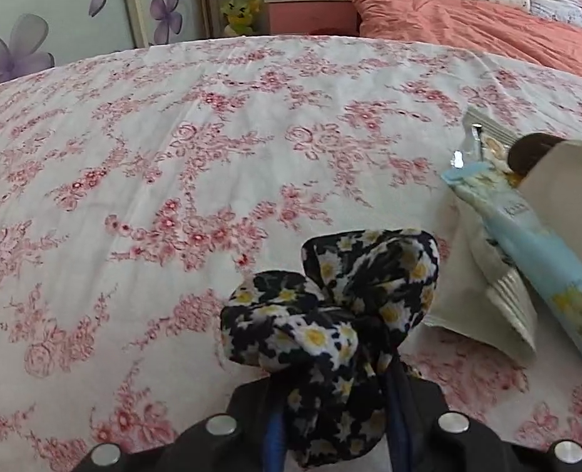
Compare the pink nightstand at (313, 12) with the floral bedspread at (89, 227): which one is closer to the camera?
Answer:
the floral bedspread
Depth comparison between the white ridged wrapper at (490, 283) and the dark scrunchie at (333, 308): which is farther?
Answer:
the white ridged wrapper
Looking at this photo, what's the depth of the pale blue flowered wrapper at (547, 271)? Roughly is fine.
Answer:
12 centimetres
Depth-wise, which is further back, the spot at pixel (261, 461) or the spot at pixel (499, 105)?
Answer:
the spot at pixel (499, 105)
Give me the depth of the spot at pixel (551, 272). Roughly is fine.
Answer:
12 centimetres
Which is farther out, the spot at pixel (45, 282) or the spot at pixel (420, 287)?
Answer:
the spot at pixel (45, 282)
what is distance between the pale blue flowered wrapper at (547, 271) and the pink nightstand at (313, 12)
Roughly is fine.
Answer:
186 centimetres
